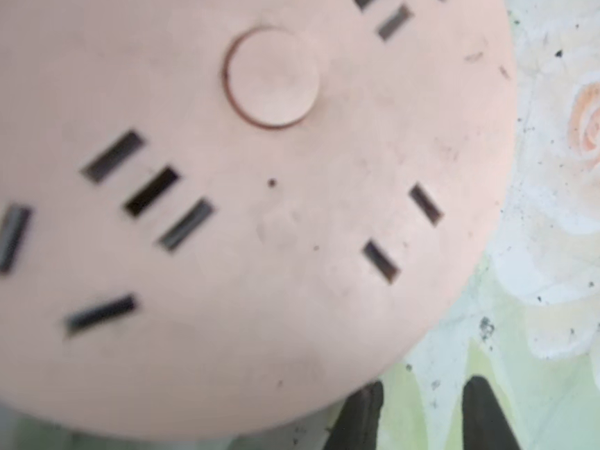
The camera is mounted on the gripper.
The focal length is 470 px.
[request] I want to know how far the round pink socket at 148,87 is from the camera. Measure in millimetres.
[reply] around 70 millimetres
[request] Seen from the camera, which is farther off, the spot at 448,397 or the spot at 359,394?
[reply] the spot at 448,397
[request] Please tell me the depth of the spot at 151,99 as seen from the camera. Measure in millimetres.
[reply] around 70 millimetres
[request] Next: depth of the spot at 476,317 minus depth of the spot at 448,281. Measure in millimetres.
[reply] around 40 millimetres
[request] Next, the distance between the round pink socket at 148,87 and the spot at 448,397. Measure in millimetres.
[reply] around 101 millimetres
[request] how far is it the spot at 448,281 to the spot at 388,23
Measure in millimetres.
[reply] around 45 millimetres
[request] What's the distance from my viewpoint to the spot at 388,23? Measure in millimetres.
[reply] around 76 millimetres
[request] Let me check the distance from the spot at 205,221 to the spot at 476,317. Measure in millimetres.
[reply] around 83 millimetres
